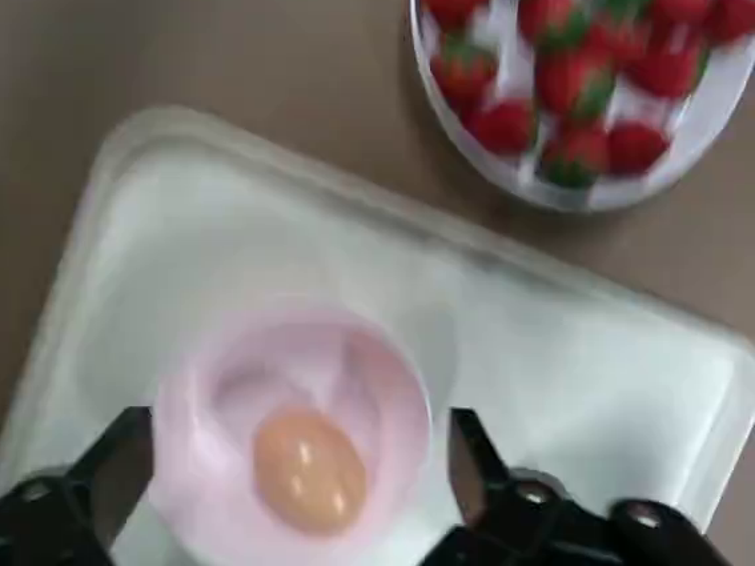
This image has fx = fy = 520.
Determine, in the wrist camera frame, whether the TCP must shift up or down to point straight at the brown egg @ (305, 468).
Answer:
Down.
